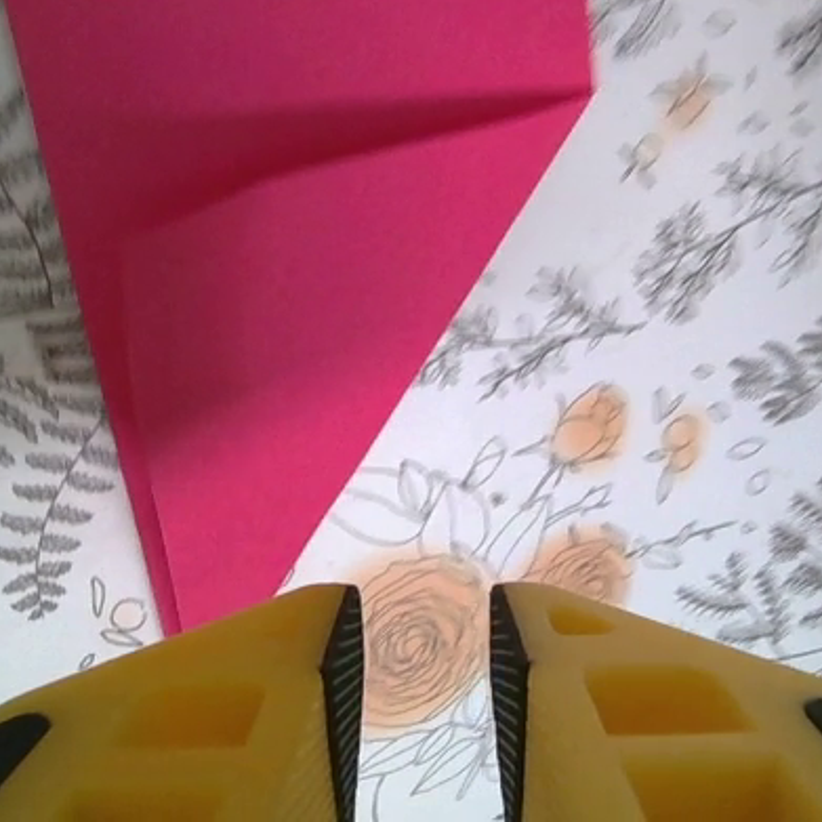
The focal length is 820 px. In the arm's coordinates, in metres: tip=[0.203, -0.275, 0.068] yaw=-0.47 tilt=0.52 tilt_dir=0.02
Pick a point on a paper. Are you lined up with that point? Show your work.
Paper: at (299, 129)
Going straight down, the gripper lands at: (278, 458)
Gap right in the image ≈ 0.006 m
Gap up in the image ≈ 0.056 m
Image right, in the arm's axes = (cos(yaw), sin(yaw)) = (cos(-0.47), sin(-0.47)) = (0.892, -0.453)
Image up, in the arm's axes = (-sin(yaw), cos(yaw)) = (0.453, 0.892)
Move = gap right * image right + gap up * image up = 0.006 * (0.892, -0.453) + 0.056 * (0.453, 0.892) = (0.031, 0.047) m
New position = tip + move = (0.203, -0.275) + (0.031, 0.047) = (0.234, -0.228) m
Distance to move = sqrt(0.031^2 + 0.047^2) = 0.056 m
Lined up (within 0.02 m)? 0.056 >= 0.02, so no
